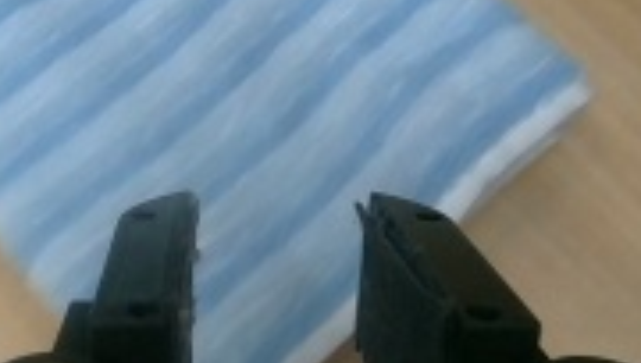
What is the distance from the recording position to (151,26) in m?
0.21

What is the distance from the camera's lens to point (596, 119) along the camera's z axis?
0.720 feet

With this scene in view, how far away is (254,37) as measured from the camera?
0.21 metres

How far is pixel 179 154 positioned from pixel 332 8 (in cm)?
5.8

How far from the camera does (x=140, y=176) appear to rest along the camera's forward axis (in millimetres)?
193

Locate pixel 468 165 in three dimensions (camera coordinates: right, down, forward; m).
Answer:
(0.035, -0.004, 0.195)

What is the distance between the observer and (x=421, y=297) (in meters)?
0.08

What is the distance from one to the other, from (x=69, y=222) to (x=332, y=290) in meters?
0.07

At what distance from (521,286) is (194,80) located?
9.9 cm

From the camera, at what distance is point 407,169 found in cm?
19.5

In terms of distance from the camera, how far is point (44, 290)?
6.96 inches

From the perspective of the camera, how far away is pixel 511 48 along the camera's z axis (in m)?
0.21

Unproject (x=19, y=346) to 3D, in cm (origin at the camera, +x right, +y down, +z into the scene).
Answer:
(-7.4, 4.1, 18.0)

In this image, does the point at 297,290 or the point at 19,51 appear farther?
the point at 19,51

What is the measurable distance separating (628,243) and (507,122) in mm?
44

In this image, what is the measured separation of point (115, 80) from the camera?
204mm

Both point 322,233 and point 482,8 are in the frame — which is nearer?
point 322,233

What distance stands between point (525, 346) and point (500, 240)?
0.13m

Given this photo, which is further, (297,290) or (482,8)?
(482,8)

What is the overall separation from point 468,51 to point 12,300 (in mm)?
131

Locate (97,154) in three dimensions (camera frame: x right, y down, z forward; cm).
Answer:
(-5.7, -0.7, 19.4)
